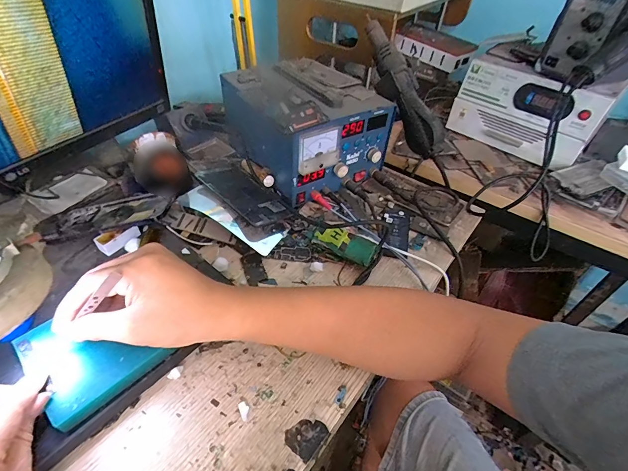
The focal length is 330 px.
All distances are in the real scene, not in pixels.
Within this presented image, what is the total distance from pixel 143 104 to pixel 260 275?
1.184 ft

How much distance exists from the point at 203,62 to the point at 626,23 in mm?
741

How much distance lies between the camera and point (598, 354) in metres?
0.249

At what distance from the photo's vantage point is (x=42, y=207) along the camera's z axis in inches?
18.34

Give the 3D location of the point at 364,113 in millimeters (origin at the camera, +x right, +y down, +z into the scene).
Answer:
(71, -172, 472)

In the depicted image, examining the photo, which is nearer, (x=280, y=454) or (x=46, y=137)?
(x=280, y=454)

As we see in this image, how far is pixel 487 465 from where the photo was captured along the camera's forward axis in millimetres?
491

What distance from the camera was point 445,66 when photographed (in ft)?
2.677

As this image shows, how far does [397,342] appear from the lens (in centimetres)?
31.2

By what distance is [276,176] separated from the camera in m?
0.506

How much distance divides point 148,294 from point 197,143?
0.416 meters

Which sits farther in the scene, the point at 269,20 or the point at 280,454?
the point at 269,20

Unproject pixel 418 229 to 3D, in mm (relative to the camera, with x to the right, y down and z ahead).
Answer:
(154, -8, 495)

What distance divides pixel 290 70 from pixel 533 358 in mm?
502

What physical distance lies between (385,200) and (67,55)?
473 mm

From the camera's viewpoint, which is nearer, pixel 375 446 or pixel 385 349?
pixel 385 349

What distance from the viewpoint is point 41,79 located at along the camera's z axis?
408 mm

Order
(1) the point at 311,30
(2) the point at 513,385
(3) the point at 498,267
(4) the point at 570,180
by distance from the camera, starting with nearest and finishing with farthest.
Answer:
(2) the point at 513,385, (4) the point at 570,180, (1) the point at 311,30, (3) the point at 498,267

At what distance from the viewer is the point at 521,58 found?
25.26 inches

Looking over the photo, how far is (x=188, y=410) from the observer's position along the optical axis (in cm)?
31.6

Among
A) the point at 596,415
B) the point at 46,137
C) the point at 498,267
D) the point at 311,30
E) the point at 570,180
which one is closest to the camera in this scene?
the point at 596,415

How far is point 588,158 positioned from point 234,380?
729 mm

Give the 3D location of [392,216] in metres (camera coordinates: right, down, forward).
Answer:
(0.119, -0.028, 0.508)
